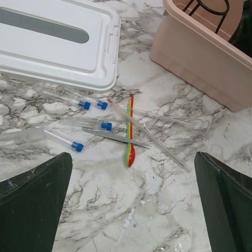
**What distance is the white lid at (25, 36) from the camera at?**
Depth: 41.5 centimeters.

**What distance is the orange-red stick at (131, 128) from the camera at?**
Depth: 41.4 centimeters.

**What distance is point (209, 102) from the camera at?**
Depth: 49.7 centimeters.

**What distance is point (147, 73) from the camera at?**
Depth: 47.9 centimeters.

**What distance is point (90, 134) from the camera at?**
Depth: 39.3 centimeters.

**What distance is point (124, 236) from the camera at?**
Depth: 34.3 centimeters.

